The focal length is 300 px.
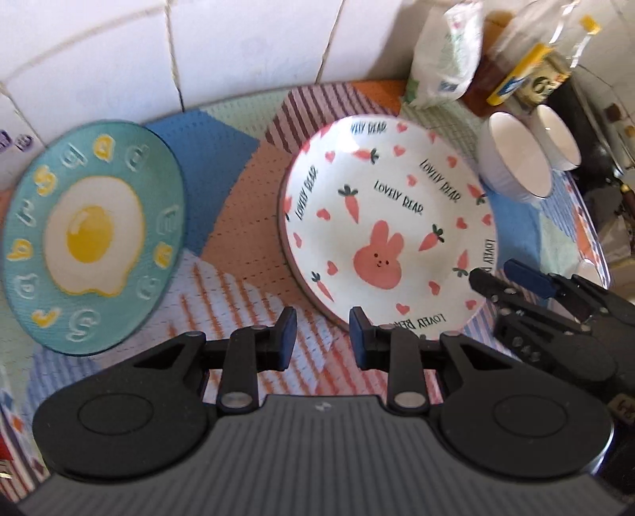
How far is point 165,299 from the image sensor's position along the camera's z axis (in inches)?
8.11

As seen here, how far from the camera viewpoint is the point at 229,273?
224 mm

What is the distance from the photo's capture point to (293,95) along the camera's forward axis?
28.0 cm

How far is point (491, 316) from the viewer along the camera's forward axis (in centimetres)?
27.2

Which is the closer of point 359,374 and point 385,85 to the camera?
point 359,374

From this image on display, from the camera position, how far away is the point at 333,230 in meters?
0.24

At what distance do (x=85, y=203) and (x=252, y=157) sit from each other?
0.16 m

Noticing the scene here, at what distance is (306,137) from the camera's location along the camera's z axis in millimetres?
273

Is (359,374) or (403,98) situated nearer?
(359,374)

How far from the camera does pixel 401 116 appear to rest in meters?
0.32

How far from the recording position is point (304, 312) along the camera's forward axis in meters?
0.23

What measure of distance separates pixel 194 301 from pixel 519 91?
1.788 feet

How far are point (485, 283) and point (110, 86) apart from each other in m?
0.35

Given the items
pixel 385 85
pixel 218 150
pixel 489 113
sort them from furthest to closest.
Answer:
1. pixel 489 113
2. pixel 385 85
3. pixel 218 150

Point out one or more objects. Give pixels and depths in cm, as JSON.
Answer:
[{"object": "patchwork tablecloth", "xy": [247, 207], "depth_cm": 24.1}, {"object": "white packet", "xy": [445, 60], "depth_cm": 25.3}, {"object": "teal fried-egg plate", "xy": [94, 235], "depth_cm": 19.7}, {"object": "bunny plate", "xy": [387, 227], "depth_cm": 25.6}]

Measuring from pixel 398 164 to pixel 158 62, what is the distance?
0.24 metres

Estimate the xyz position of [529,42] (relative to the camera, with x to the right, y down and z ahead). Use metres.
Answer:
(0.254, -0.249, 0.226)

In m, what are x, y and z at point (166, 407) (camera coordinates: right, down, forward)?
(-0.035, 0.036, 0.053)
